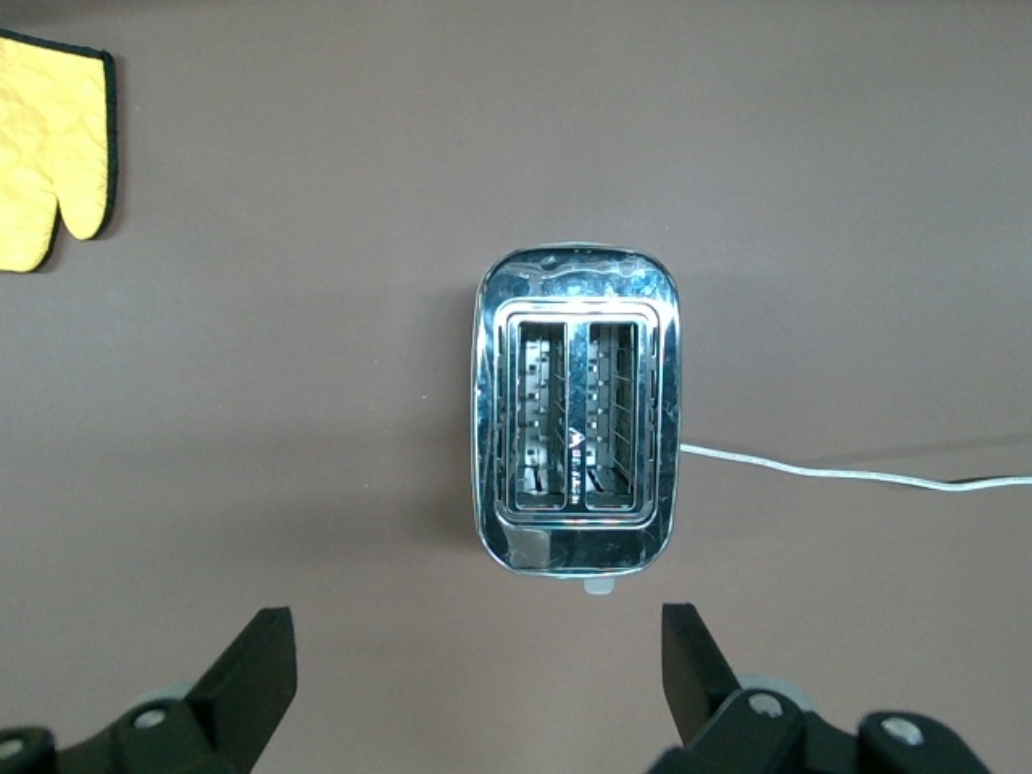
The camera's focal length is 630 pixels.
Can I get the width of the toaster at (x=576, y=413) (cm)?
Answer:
15.5 cm
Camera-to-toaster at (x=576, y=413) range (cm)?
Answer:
46.0 cm
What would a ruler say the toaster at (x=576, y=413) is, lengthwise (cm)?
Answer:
24.5 cm
